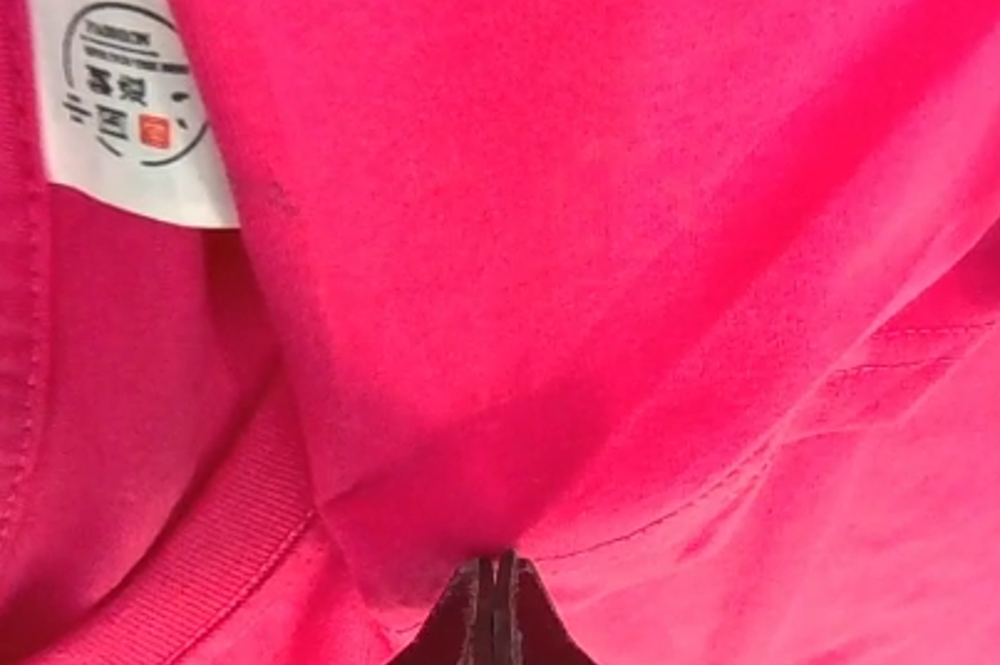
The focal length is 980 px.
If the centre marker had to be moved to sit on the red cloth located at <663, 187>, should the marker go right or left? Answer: Right.
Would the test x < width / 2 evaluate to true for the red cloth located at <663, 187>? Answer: No.
